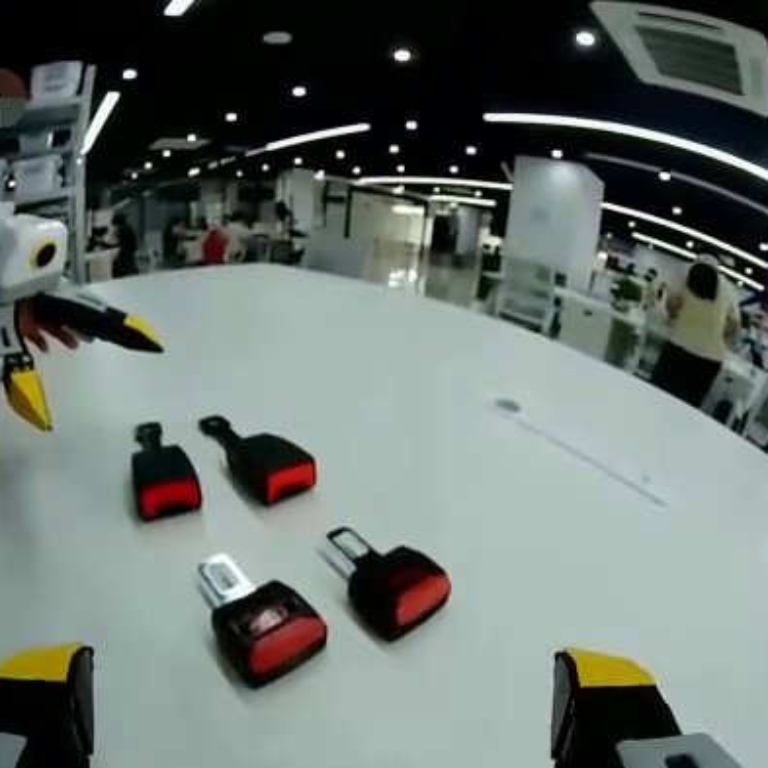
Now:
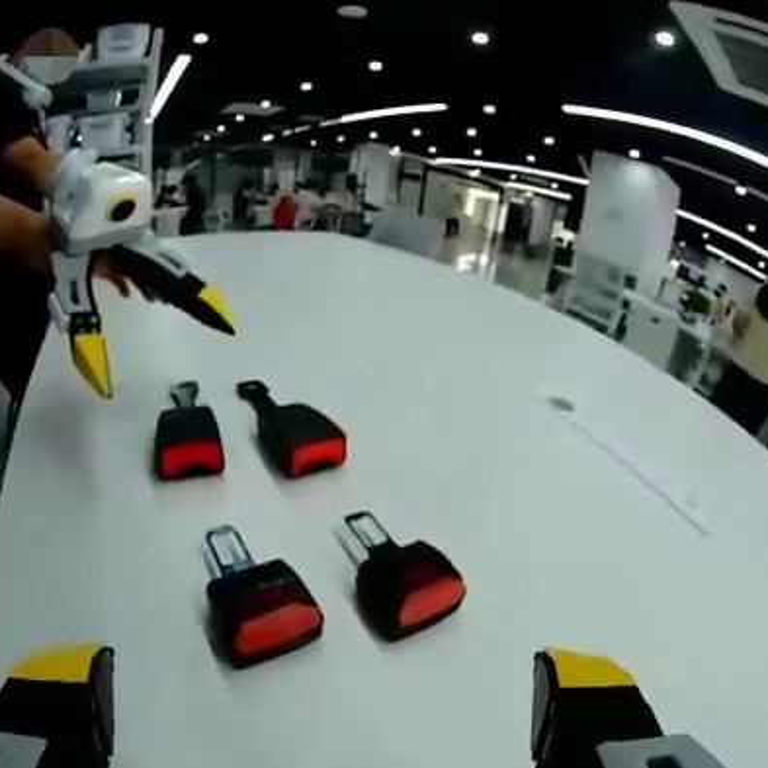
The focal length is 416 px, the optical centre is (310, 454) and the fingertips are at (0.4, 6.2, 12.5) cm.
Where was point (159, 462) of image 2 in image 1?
[139, 503]
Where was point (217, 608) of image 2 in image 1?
[223, 634]
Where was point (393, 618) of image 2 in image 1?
[390, 620]
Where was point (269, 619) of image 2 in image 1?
[277, 636]
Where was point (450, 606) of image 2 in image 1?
[439, 602]
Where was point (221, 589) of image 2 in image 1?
[224, 615]
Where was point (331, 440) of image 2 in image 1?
[301, 465]
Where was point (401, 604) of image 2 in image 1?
[395, 606]
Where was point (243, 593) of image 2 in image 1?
[246, 616]
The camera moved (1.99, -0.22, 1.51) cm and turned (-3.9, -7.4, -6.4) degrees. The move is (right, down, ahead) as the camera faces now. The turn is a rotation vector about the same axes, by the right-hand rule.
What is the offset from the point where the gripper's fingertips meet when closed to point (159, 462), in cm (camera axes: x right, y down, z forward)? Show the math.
Match in image 1: (139, 503)
Lens distortion: too large to triangulate
Depth by eye: about 30.0 cm
Right of the camera: about -11.5 cm
Down from the camera: about 0.6 cm
From the fingertips = (right, down, depth) - fingertips = (-11.5, 0.6, 30.0) - (0.4, 6.2, 12.5) = (-11.9, -5.6, 17.5) cm
Between the fingers? no
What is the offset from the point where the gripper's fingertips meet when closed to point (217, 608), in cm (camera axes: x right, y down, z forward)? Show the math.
Match in image 1: (223, 634)
Lens distortion: large, but it mostly cancels out here
With the camera's turn undone = (223, 634) rotated by (3.9, 7.4, 6.4) degrees = (262, 591)
Parallax in x = 262 - 217 = 45 px
Pixels from centre = 262 - 310 = -48 px
Depth = (focal length * move right - pixels from centre * move ahead) / parallax = (416 * 1.99 - (-48) * 1.51) / 45 = (827.84 - (-72.48)) / 45 = 900.32 / 45 = 20.0 cm
Right of the camera: about -4.8 cm
Down from the camera: about 7.9 cm
From the fingertips = (right, down, depth) - fingertips = (-4.8, 7.9, 20.0) - (0.4, 6.2, 12.5) = (-5.2, 1.7, 7.5) cm
Between the fingers? no
